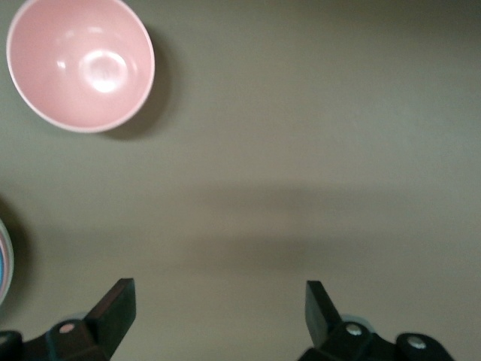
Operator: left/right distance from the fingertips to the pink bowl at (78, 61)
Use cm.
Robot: 17 cm to the left.
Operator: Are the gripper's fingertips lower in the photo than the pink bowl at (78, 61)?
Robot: Yes.
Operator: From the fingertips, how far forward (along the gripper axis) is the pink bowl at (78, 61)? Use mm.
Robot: 172 mm.
